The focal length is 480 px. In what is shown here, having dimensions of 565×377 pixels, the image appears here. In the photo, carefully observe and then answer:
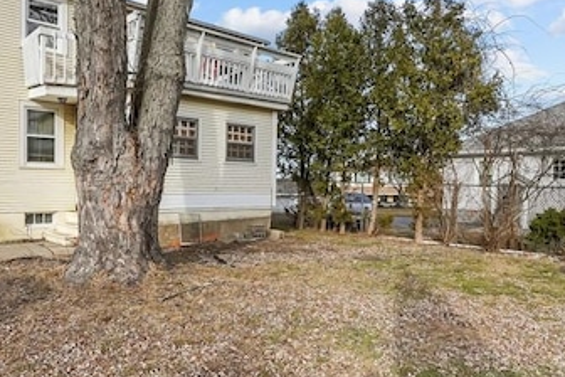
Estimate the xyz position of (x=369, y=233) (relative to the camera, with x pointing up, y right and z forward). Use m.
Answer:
(-1.15, 2.22, 13.05)

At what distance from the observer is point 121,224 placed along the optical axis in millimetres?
5134

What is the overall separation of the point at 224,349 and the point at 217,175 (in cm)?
896

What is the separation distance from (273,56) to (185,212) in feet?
18.1

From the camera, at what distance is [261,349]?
391cm

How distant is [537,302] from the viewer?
6126 millimetres

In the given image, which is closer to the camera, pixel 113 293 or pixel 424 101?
pixel 113 293

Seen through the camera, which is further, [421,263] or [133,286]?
[421,263]

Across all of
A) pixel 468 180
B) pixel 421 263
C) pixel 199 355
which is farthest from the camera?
pixel 468 180

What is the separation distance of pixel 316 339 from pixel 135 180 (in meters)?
2.53

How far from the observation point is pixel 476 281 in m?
7.11

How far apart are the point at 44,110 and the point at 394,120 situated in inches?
320

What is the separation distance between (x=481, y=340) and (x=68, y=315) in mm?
3714

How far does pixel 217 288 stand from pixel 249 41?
10.3m

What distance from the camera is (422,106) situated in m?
11.6

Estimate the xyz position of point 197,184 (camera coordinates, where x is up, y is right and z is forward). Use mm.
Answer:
(123, -2187, 12083)

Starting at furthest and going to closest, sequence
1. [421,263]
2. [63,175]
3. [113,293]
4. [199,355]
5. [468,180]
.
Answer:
[468,180], [63,175], [421,263], [113,293], [199,355]

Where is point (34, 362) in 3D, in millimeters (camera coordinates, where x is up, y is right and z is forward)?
(-1251, -1797, 3404)

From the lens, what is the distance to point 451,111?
11.5 m

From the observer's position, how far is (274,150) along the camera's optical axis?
45.5ft

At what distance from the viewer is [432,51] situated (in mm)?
11563

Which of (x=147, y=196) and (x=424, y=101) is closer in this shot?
(x=147, y=196)

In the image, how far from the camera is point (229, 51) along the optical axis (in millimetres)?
13585
